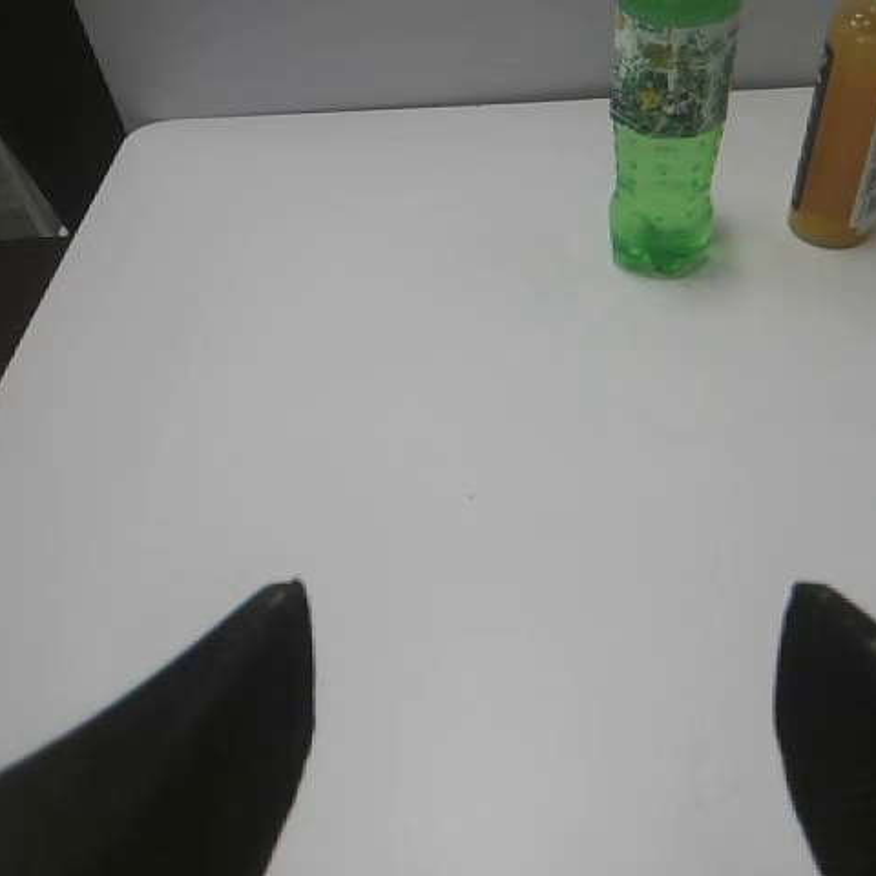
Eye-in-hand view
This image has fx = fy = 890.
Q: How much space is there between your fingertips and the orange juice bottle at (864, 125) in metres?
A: Approximately 0.44m
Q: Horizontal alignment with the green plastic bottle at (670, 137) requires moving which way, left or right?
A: Right
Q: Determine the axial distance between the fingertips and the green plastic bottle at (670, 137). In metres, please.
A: Approximately 0.39m
